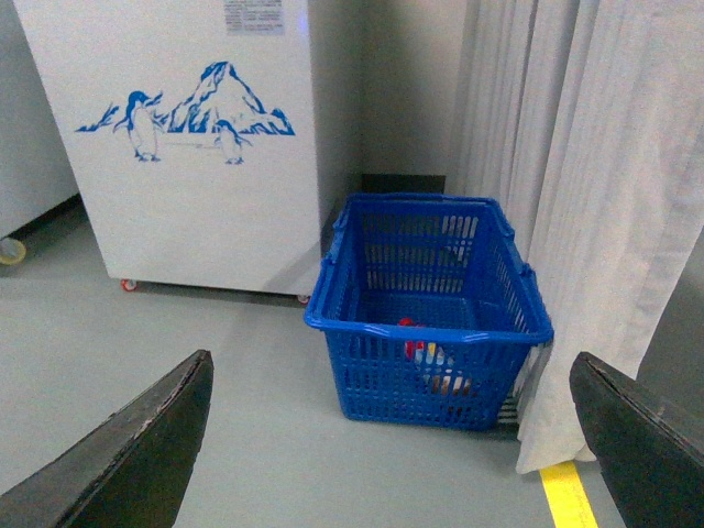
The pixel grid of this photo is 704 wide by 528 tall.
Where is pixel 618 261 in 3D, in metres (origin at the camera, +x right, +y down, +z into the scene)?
(0.279, -0.008, 0.455)

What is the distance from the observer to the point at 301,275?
899 millimetres

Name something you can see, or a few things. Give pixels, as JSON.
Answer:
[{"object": "drink", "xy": [417, 348]}, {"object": "blue basket", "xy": [429, 323]}]

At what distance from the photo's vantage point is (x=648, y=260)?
441 mm

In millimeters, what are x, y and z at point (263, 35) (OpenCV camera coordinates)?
(-133, -351, 653)

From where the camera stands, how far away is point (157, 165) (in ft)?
2.612

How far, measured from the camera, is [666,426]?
0.244 feet

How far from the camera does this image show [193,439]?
3.52 inches

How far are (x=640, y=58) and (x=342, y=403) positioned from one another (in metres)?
0.587

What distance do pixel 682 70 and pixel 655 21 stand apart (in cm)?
4.7

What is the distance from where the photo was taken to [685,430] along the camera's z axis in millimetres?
73

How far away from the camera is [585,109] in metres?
0.473

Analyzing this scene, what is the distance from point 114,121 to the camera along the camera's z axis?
0.762 meters

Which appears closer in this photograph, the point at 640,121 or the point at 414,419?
the point at 640,121

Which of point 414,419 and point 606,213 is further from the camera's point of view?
point 414,419

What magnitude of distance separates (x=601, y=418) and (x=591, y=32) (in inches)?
20.88

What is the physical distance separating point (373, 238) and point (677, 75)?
0.632 metres

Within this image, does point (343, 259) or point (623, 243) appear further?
point (343, 259)
